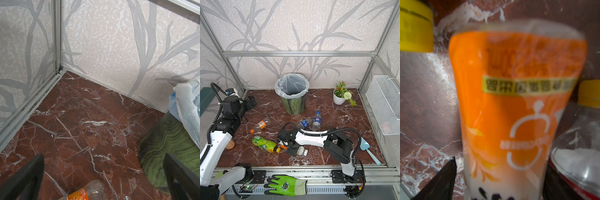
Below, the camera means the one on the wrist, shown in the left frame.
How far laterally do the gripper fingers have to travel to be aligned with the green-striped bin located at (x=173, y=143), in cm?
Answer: 16.4 centimetres to the right
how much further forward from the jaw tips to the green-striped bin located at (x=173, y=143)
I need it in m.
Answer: 0.134 metres
